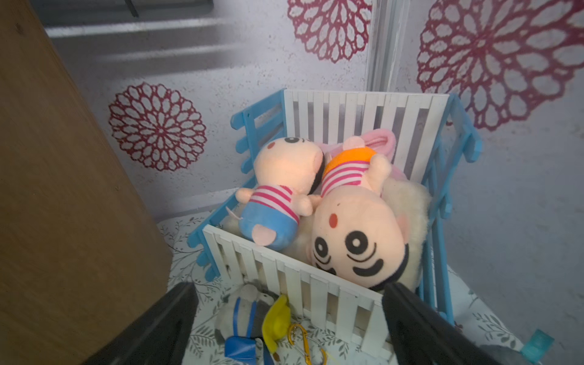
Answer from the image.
Of the small keychain toy seen at (253,323) or the plush dolls seen at (356,233), which would a left-moving sweep hit last? the small keychain toy
In a coordinate system for this image where y increases upward, would the plush dolls seen at (356,233) get a higher y value than the small keychain toy seen at (253,323)? yes
Gripper shoves the small keychain toy seen at (253,323) sideways, camera view: which way does it go, right or left? left
